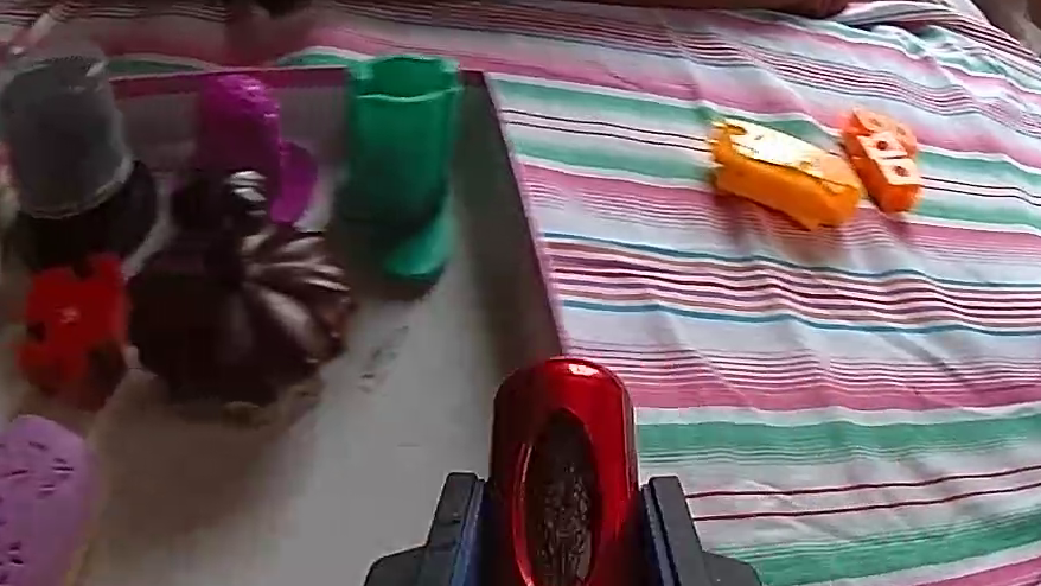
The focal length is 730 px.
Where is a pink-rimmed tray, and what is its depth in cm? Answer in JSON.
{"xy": [506, 201], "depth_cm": 23.7}
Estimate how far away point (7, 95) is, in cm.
17.2
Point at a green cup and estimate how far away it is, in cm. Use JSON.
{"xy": [396, 177], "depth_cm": 22.6}
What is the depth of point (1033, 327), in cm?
31.0
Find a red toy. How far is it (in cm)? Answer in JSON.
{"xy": [70, 325], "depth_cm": 17.9}
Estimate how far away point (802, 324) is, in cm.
27.1
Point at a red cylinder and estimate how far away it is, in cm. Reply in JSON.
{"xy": [562, 574], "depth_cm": 10.0}
